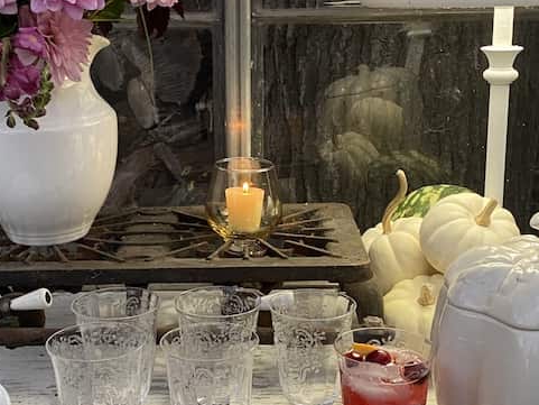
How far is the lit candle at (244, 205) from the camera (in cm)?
118.3
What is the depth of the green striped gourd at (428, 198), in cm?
139.2
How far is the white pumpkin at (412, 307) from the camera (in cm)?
117.7
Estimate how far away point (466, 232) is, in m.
1.182
